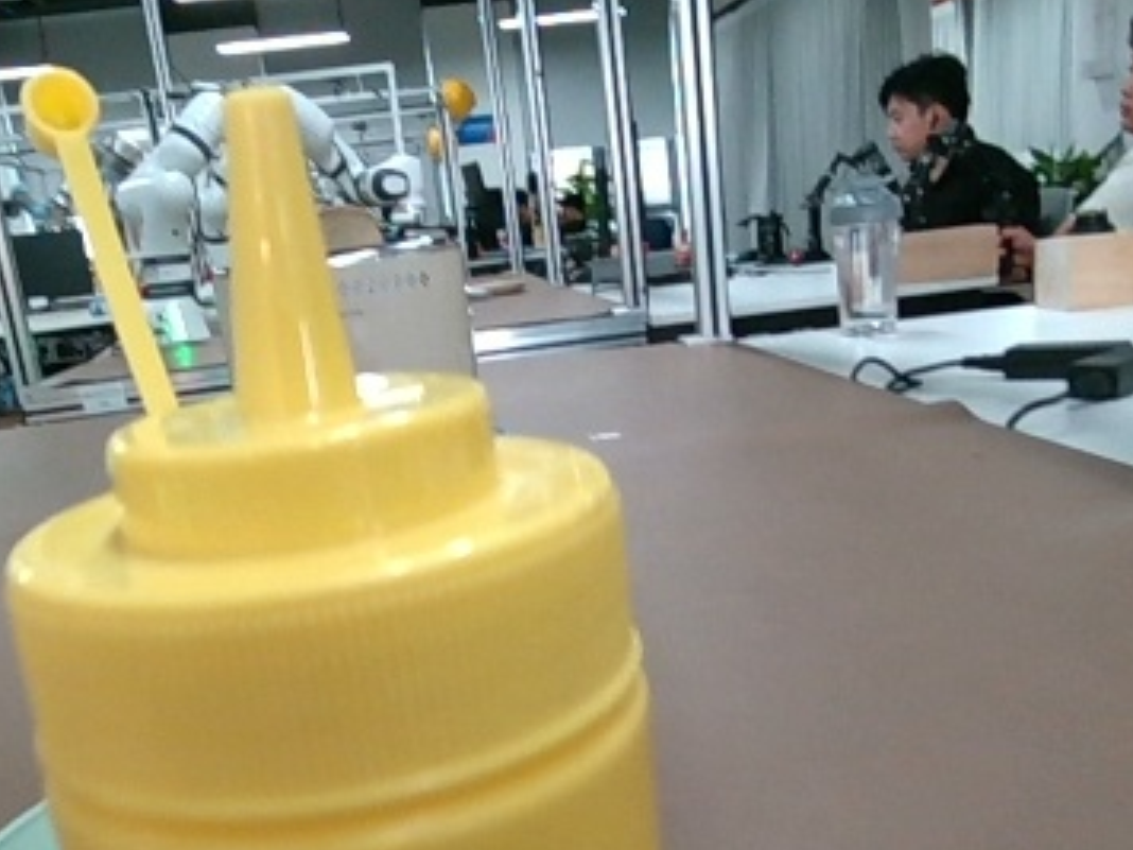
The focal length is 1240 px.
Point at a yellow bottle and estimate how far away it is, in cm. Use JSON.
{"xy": [335, 657], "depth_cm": 9.9}
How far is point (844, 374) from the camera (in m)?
1.321
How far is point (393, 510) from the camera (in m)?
0.104
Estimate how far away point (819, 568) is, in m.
0.647
